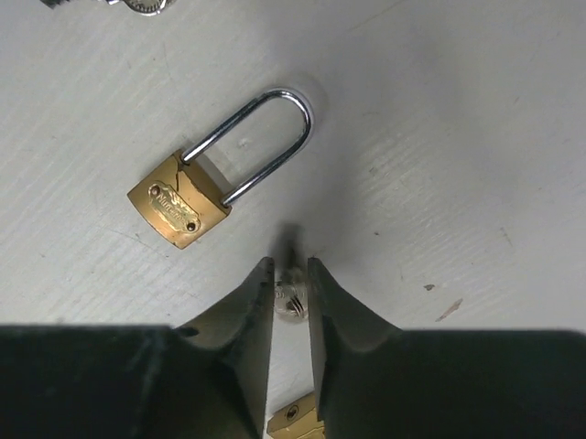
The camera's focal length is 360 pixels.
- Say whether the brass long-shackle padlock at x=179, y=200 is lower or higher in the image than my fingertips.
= higher
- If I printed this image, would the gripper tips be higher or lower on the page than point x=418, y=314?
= higher
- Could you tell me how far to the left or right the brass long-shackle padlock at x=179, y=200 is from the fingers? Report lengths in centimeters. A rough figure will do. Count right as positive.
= -4
